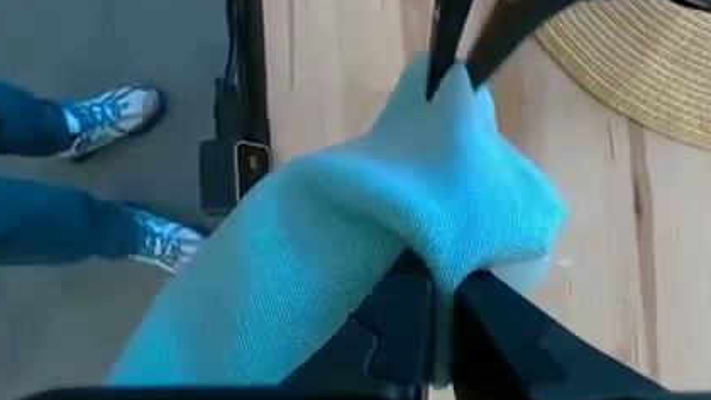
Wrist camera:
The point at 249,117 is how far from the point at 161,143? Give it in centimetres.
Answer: ~89.3 centimetres
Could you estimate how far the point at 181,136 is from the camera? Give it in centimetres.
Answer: ~118.5 centimetres
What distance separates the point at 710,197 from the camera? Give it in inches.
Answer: ~12.2 inches
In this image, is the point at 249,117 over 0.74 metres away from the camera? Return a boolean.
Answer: False
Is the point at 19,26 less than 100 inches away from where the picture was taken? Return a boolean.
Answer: True
